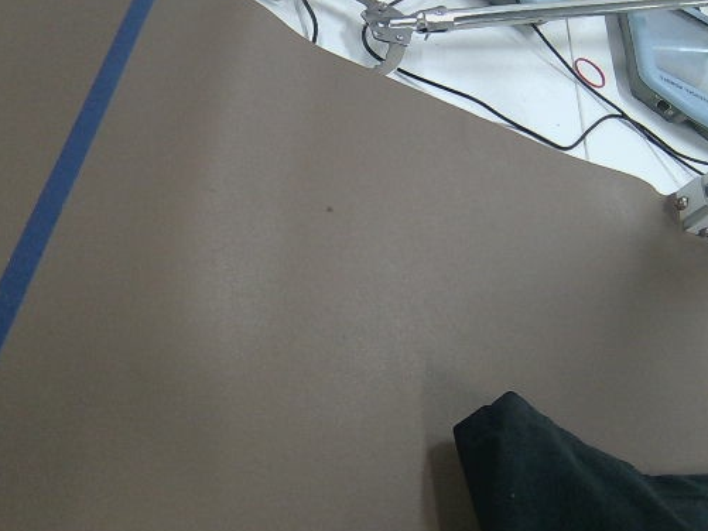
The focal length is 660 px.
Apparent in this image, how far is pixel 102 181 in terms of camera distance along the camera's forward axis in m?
0.286

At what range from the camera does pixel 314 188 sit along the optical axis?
1.106ft

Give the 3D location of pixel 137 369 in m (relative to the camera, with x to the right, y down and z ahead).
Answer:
(-0.084, 0.040, 0.251)

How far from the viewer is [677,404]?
0.371m

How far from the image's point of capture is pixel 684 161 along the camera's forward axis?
726mm

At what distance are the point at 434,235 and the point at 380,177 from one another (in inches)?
1.71

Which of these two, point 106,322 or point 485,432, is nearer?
point 106,322

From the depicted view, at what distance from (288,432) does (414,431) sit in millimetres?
60

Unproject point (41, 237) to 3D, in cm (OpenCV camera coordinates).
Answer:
(-12.5, -1.1, 26.1)

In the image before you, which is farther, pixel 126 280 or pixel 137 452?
pixel 126 280

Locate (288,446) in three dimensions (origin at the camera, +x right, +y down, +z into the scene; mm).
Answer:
(-26, 73, 262)

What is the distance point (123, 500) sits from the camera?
0.741 ft

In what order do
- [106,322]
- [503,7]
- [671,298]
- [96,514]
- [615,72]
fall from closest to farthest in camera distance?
[96,514] < [106,322] < [671,298] < [503,7] < [615,72]

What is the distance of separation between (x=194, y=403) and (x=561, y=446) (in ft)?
0.563

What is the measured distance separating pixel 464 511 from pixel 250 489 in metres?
0.096

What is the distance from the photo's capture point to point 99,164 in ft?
0.951

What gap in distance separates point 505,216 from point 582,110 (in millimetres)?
364

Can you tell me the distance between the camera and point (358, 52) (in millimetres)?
585

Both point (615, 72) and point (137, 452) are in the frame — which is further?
point (615, 72)

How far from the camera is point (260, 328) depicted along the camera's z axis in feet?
0.930

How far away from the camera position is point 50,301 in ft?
0.819

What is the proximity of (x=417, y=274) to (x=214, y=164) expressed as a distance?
0.115m

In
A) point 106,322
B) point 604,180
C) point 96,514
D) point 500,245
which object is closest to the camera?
point 96,514
